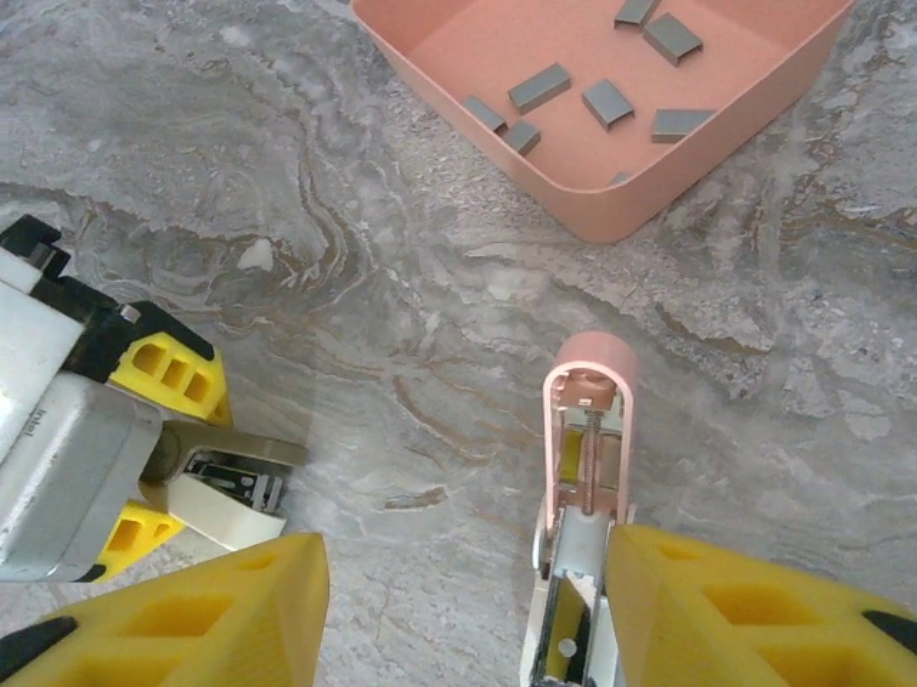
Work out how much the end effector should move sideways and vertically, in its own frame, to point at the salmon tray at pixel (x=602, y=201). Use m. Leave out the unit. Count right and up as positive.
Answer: +0.046, +0.036
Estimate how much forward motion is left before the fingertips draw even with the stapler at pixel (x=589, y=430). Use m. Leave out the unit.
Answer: 0.055
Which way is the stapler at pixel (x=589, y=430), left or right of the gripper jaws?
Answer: right
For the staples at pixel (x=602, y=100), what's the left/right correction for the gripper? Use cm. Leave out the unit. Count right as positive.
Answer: +6.1
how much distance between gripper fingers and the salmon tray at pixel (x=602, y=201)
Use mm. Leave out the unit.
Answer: 131
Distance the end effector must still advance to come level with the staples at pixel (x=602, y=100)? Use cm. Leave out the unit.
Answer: 19.2
